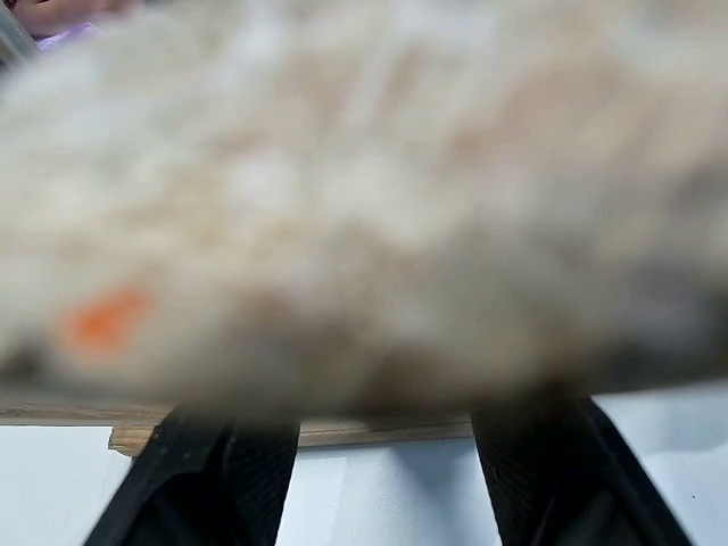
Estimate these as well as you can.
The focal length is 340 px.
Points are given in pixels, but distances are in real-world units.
Let me check the distance from point x=504, y=510 to point x=286, y=453.
4.9 cm
How far from the camera would you say point x=222, y=449 is?
5.8 cm
Find the depth of point x=286, y=453.
8.2 cm
please estimate depth for point x=611, y=457
5.7 cm
